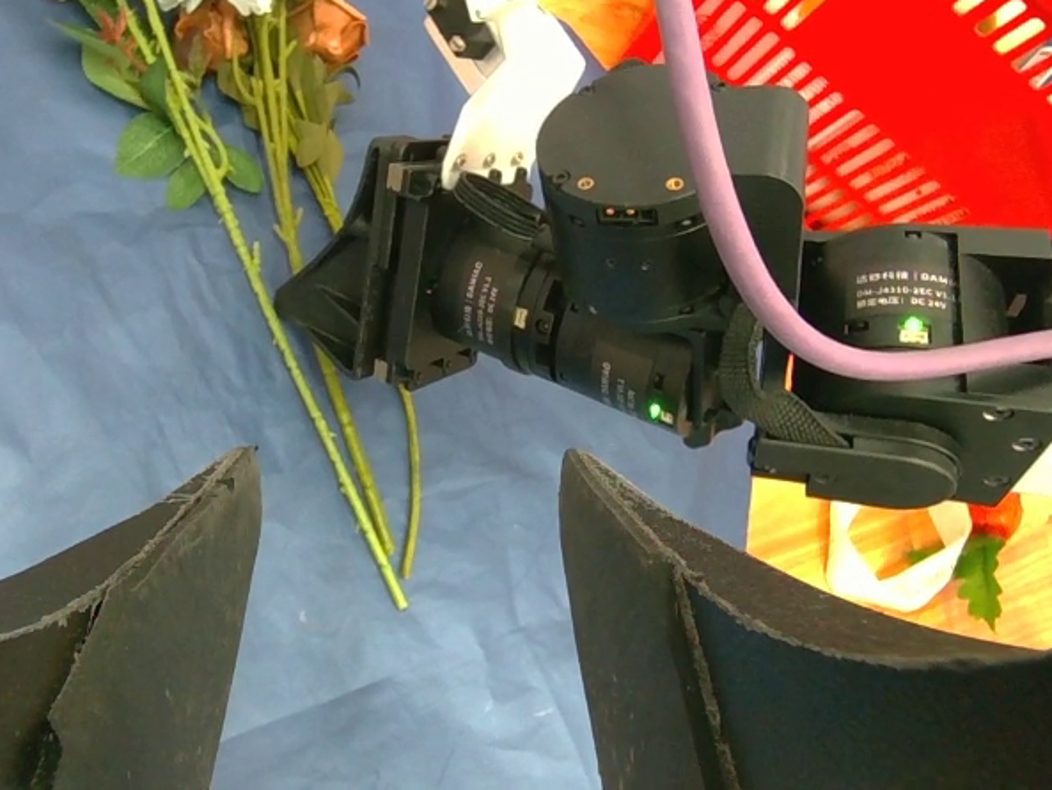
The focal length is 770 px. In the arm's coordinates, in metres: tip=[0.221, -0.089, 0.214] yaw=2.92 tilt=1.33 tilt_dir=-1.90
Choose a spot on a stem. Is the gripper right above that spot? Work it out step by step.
Stem: at (178, 102)
Where the gripper would land: (206, 594)
Error right in the picture ~ -0.045 m
Error up in the picture ~ 0.231 m
Picture right, in the arm's axes = (cos(yaw), sin(yaw)) = (cos(2.92), sin(2.92)) = (-0.976, 0.220)
Picture up, in the arm's axes = (-sin(yaw), cos(yaw)) = (-0.220, -0.976)
Move = error right * picture right + error up * picture up = -0.045 * (-0.976, 0.220) + 0.231 * (-0.220, -0.976) = (-0.007, -0.235) m
Goal = tip + move = (0.221, -0.089) + (-0.007, -0.235) = (0.214, -0.324) m
Length of the move = sqrt((-0.007)**2 + (-0.235)**2) = 0.235 m
Lined up (within 0.02 m)? 0.235 >= 0.02, so no
